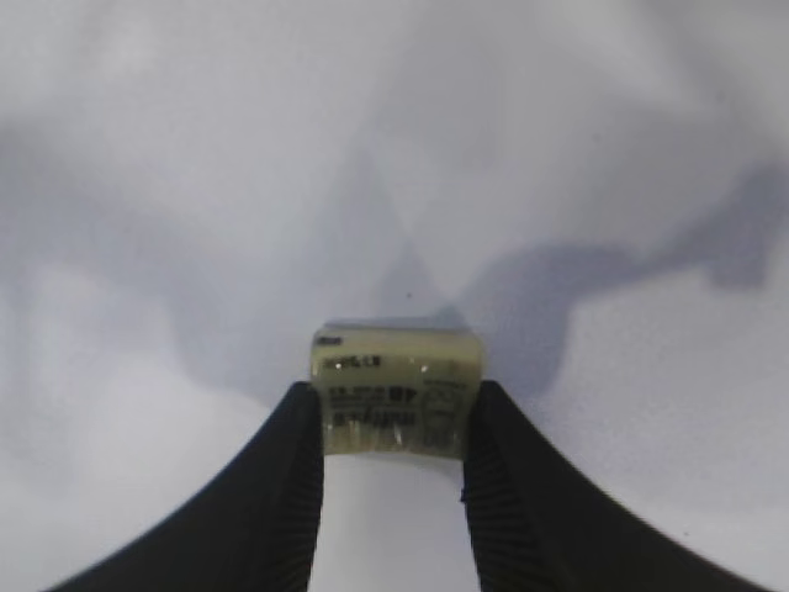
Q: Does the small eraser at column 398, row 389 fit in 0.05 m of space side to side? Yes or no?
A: yes
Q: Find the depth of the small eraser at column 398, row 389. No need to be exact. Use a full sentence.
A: From the lens, the small eraser at column 398, row 389 is about 0.11 m away.
